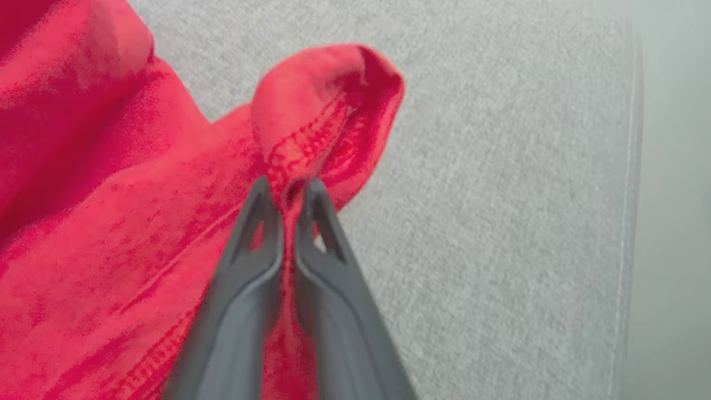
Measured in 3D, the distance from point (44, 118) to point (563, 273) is 7.5 inches.
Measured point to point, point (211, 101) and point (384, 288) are 3.9 inches apart.
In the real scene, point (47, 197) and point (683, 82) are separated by 47.0 inches, point to point.
